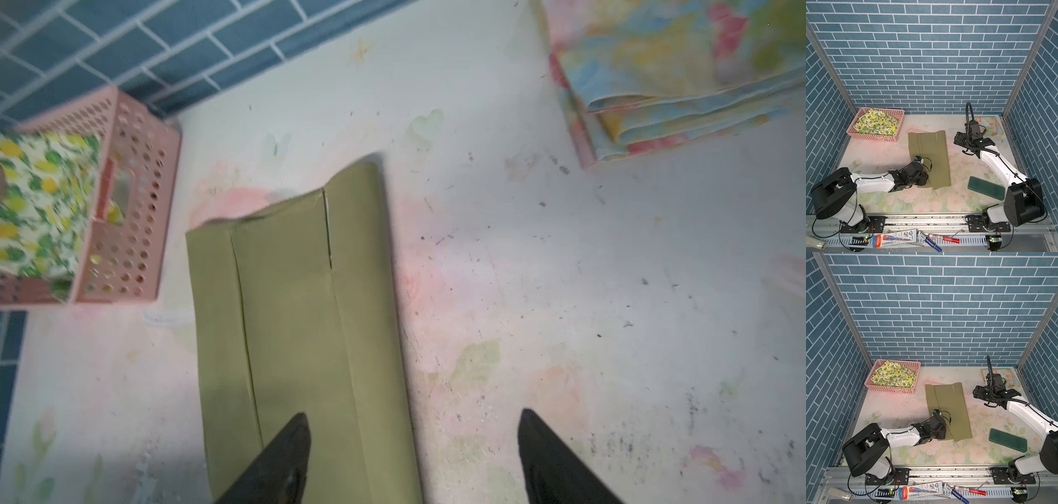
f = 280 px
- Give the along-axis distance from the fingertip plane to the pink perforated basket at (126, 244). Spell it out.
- Two hundred sixty-three millimetres.
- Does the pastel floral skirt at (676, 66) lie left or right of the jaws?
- Right.
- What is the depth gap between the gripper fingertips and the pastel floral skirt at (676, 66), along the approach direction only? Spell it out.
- One hundred eighty-six millimetres.
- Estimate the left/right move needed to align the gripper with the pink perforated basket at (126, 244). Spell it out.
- Three hundred forty-four millimetres left.
